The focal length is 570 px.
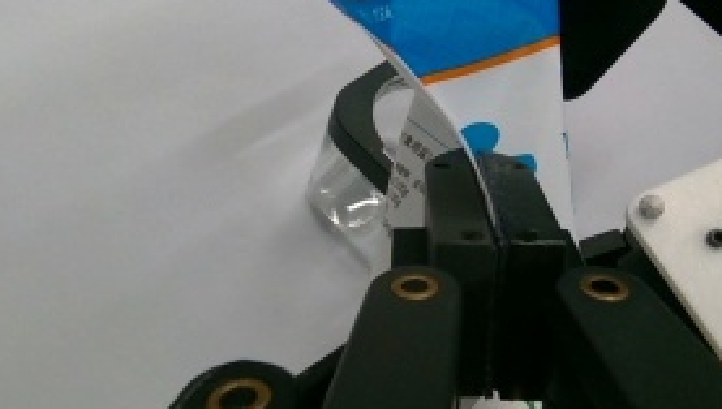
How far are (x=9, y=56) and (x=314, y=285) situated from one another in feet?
0.63

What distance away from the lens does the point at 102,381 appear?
0.793 feet

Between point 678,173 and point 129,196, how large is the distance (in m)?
0.35

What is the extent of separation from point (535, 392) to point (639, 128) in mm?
360

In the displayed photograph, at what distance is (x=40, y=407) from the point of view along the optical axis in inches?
9.18

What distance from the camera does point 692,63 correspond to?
441 mm

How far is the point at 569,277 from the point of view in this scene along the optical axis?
7.5 centimetres

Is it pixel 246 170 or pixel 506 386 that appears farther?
pixel 246 170

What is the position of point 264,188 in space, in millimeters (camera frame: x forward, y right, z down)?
(298, -49, -8)

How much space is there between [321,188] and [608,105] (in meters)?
0.23

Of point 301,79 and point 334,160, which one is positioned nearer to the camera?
point 334,160

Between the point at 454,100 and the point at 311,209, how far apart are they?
186 millimetres

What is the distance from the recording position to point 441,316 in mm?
69

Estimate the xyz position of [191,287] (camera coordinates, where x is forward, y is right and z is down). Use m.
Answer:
(0.267, -0.076, 0.038)

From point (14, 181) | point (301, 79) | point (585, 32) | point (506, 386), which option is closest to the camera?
point (506, 386)

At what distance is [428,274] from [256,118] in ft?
0.84

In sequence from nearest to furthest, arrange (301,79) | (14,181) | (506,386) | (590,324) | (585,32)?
(590,324) → (506,386) → (585,32) → (14,181) → (301,79)

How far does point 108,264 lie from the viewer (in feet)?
0.87

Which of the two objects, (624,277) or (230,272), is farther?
(230,272)

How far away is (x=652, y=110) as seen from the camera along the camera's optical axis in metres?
0.40

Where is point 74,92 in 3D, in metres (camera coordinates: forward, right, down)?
(0.299, -0.144, -0.057)

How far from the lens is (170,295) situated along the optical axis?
263mm

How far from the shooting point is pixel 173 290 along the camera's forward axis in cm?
26.5
